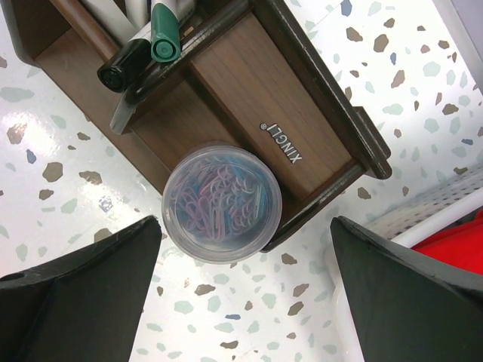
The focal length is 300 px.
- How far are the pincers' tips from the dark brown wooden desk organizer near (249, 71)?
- Estimated at 2.9 inches.
